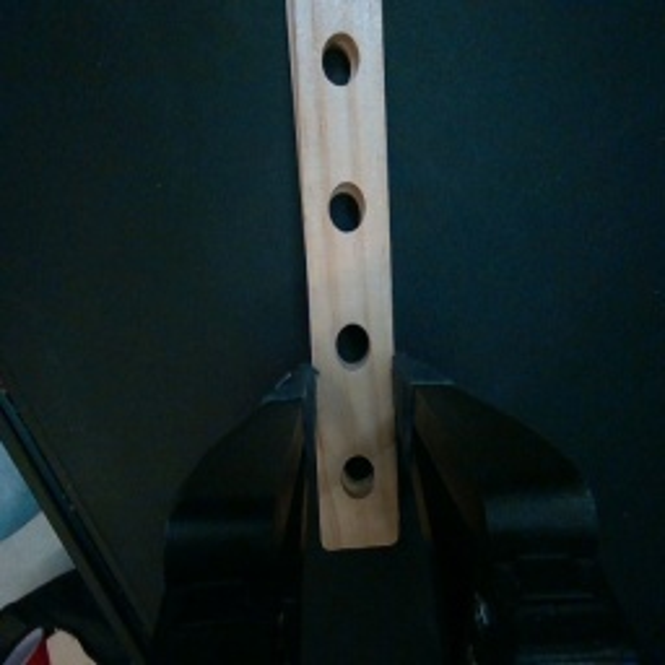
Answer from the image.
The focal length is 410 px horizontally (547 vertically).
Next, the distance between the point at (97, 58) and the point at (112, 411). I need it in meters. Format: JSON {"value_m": 0.097}
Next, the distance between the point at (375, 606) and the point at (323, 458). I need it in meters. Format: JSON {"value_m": 0.057}
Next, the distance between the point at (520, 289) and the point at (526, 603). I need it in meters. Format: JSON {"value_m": 0.101}
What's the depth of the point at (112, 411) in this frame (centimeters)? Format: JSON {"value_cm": 15.6}
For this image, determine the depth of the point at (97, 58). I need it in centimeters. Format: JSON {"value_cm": 14.5}
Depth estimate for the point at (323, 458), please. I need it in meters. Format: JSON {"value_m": 0.141}
